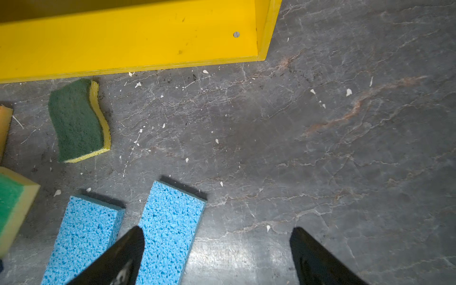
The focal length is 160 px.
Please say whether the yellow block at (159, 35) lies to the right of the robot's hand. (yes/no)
No

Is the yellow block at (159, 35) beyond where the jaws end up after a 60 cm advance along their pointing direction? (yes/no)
No

